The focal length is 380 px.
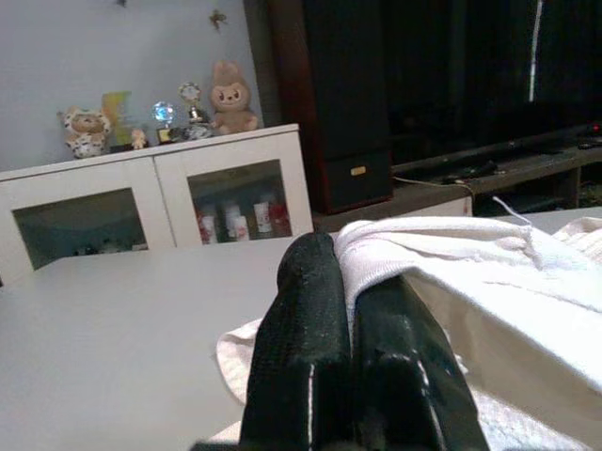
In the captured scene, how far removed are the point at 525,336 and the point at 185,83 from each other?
1233mm

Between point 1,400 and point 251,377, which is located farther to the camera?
point 1,400

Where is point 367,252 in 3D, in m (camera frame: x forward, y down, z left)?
(0.077, 0.005, -0.012)

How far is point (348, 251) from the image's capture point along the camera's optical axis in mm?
80

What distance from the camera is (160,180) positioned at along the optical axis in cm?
89.3

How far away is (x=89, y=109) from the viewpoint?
42.43 inches

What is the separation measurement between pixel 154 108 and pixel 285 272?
117.5 centimetres

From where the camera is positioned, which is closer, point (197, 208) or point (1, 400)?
point (1, 400)

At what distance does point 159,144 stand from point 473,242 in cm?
112.5

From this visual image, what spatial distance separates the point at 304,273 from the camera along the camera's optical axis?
7.4 cm

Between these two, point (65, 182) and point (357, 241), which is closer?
point (357, 241)

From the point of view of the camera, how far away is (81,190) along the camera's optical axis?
2.770ft

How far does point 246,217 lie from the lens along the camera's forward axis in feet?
3.48

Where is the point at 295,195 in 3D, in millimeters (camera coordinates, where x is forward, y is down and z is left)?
(1010, -85, 25)

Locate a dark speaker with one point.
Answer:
[330,103]

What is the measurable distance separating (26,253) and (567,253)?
0.99 meters

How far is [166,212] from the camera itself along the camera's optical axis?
2.986ft

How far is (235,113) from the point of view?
1.16m
